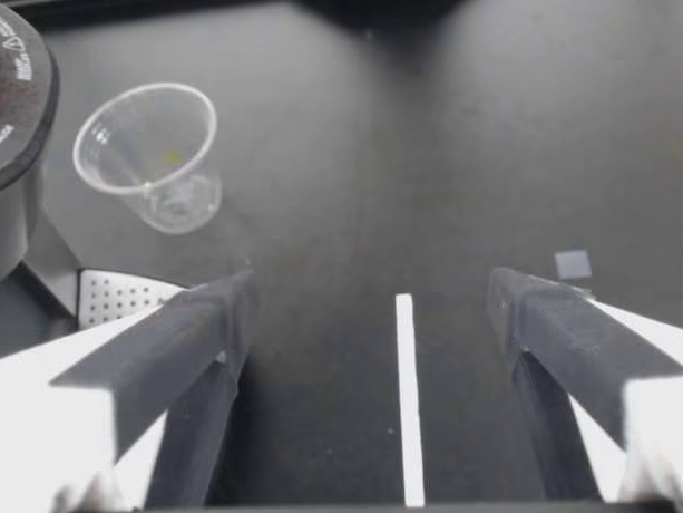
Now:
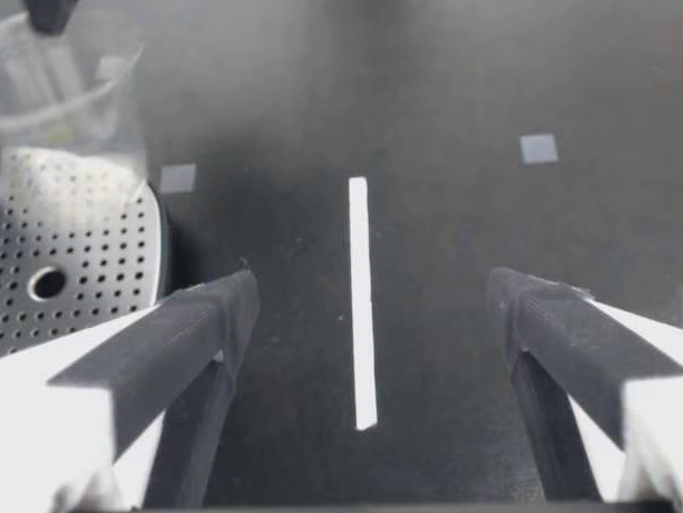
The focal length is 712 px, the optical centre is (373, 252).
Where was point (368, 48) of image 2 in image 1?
[410, 170]
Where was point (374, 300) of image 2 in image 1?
[421, 414]
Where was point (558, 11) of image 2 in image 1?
[587, 131]
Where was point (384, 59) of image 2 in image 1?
[426, 180]
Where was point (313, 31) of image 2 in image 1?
[360, 155]
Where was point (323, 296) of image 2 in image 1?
[373, 409]
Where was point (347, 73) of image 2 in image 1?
[391, 194]
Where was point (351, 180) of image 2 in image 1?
[397, 296]
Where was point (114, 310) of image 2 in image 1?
hidden
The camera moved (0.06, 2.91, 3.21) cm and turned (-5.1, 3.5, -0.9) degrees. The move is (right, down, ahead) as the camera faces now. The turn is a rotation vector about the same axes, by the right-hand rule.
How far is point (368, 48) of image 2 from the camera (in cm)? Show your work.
In image 1: (410, 170)
Lens distortion: small
With the camera's turn undone = (410, 170) rotated by (5.1, -3.5, 0.9) degrees = (368, 105)
Disparity in y = 105 - 48 = 57 px
Pixels from centre = 105 - 252 = -147 px
Depth = (focal length · move down - pixels from centre · move ahead) / disparity = (712 · 2.91 - (-147) · 3.21) / 57 = (2071.92 - (-471.87)) / 57 = 2543.79 / 57 = 44.6 cm
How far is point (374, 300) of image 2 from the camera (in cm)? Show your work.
In image 1: (421, 414)
Lens distortion: small
With the camera's turn undone = (421, 414) rotated by (5.1, -3.5, 0.9) degrees = (375, 349)
Disparity in y = 349 - 300 = 49 px
Pixels from centre = 349 - 252 = 97 px
Depth = (focal length · move down - pixels from centre · move ahead) / disparity = (712 · 2.91 - 97 · 3.21) / 49 = (2071.92 - 311.37) / 49 = 1760.55 / 49 = 35.9 cm
